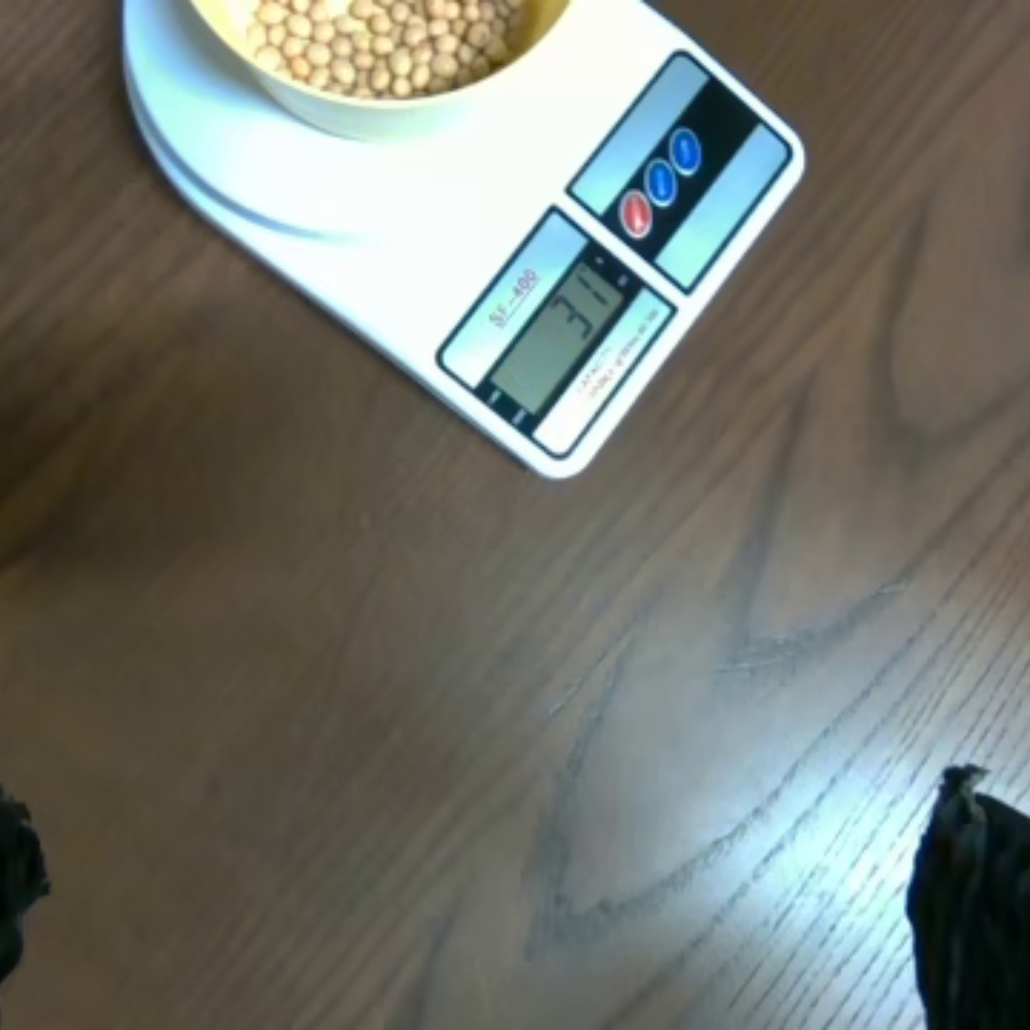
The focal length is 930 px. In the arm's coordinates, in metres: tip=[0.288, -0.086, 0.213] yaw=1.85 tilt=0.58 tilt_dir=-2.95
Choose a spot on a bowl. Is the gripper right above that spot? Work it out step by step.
Bowl: at (364, 118)
Spot straight below the gripper: (444, 696)
Gap right in the picture ≈ -0.026 m
Gap up in the picture ≈ 0.164 m
Picture right, in the arm's axes = (cos(yaw), sin(yaw)) = (cos(1.85), sin(1.85)) = (-0.276, 0.961)
Picture up, in the arm's axes = (-sin(yaw), cos(yaw)) = (-0.961, -0.276)
Move = gap right × picture right + gap up × picture up = -0.026 × (-0.276, 0.961) + 0.164 × (-0.961, -0.276) = (-0.150, -0.070) m
Goal = tip + move = (0.288, -0.086) + (-0.150, -0.070) = (0.138, -0.156) m
Distance to move = √((-0.150)² + (-0.070)²) = 0.166 m
Lined up (within 0.02 m)? 0.166 ≥ 0.02, so no
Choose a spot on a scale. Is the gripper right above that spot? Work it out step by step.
Scale: at (522, 241)
Spot straight below the gripper: (444, 696)
Gap right in the picture ≈ 0.023 m
Gap up in the picture ≈ 0.150 m
Picture right, in the arm's axes = (cos(yaw), sin(yaw)) = (cos(1.85), sin(1.85)) = (-0.276, 0.961)
Picture up, in the arm's axes = (-sin(yaw), cos(yaw)) = (-0.961, -0.276)
Move = gap right × picture right + gap up × picture up = 0.023 × (-0.276, 0.961) + 0.150 × (-0.961, -0.276) = (-0.150, -0.019) m
Goal = tip + move = (0.288, -0.086) + (-0.150, -0.019) = (0.138, -0.105) m
Distance to move = √((-0.150)² + (-0.019)²) = 0.151 m
Lined up (within 0.02 m)? 0.151 ≥ 0.02, so no
